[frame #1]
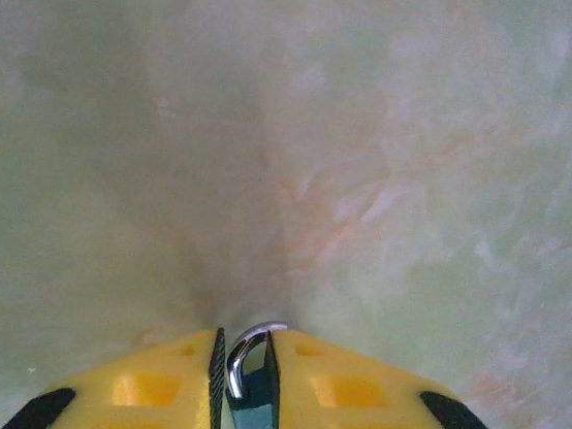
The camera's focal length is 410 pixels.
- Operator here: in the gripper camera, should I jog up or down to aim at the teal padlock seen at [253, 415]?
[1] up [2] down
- 2
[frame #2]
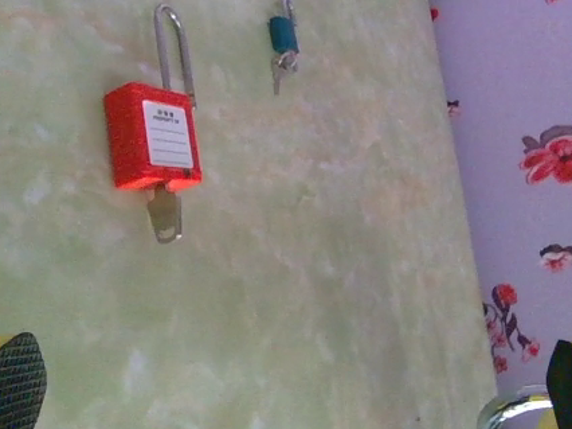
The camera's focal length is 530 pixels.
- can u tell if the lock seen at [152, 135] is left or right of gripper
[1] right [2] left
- 2
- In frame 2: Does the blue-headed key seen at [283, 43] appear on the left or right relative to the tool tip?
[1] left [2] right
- 1
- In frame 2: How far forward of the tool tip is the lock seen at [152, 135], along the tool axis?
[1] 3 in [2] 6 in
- 2
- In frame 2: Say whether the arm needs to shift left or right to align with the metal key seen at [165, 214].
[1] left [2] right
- 1
